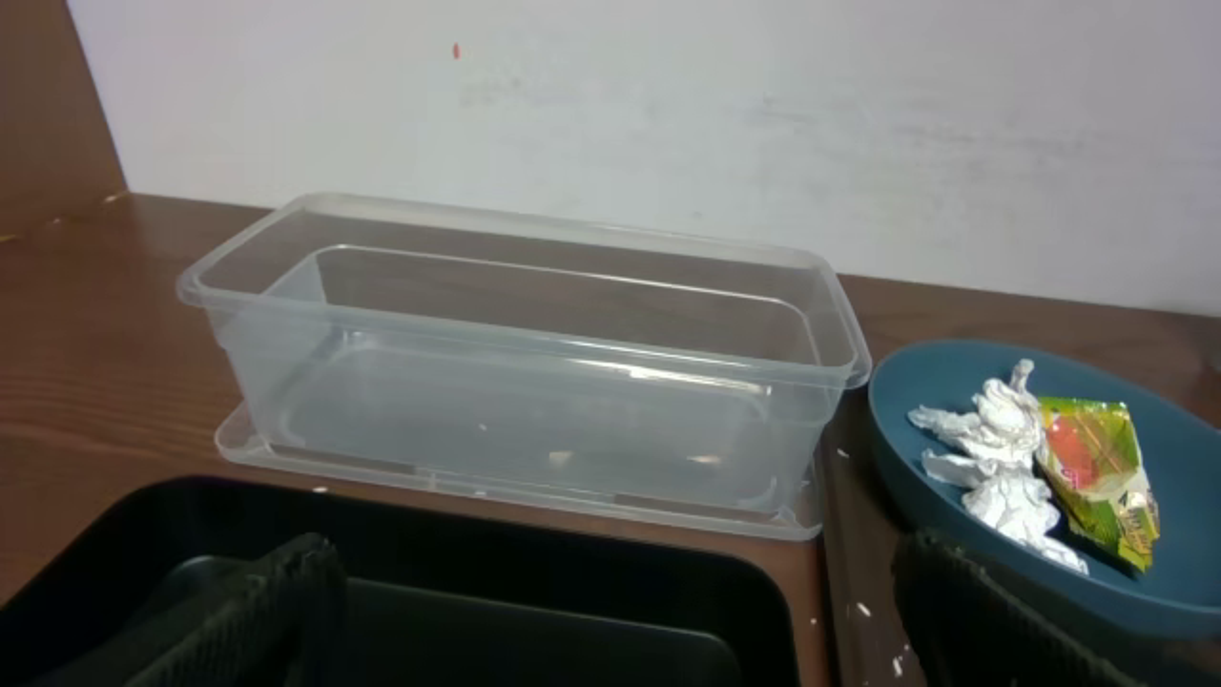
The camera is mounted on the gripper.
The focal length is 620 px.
the tissue depth from viewpoint ... 356 mm
3D distance between the black tray @ (479, 592) and the wrapper @ (1097, 468) ... 354 mm
estimated 3D distance, the plate @ (916, 479) to the tissue @ (993, 449) ... 97 mm
the tub end-to-end length ... 287 mm
